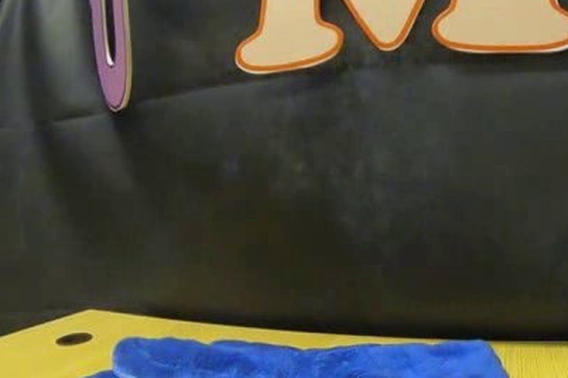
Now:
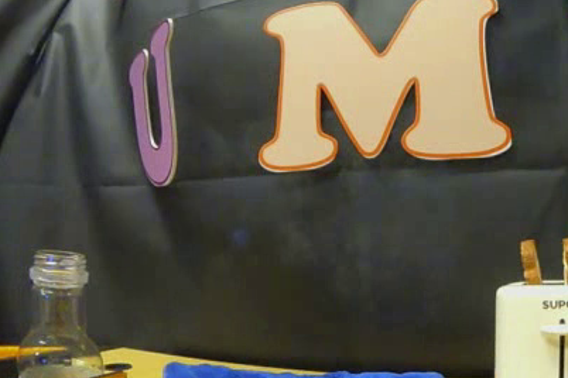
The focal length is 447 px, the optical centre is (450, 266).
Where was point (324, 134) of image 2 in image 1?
[324, 23]
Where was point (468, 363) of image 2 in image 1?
[527, 321]
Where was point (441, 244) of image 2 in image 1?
[487, 167]
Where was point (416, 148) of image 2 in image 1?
[452, 38]
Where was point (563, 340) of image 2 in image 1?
out of view
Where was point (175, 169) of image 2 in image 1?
[132, 86]
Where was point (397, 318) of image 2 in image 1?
[426, 267]
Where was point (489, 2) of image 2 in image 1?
out of view
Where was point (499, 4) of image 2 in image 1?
out of view
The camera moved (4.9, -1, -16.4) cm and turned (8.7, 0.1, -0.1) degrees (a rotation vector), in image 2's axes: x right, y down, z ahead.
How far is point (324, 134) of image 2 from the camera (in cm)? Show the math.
In image 1: (324, 23)
Lens distortion: too large to triangulate
Depth by eye ≈ 60.3 cm
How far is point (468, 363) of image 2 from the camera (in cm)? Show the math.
In image 1: (527, 321)
Lens distortion: too large to triangulate
Depth by eye ≈ 64.9 cm
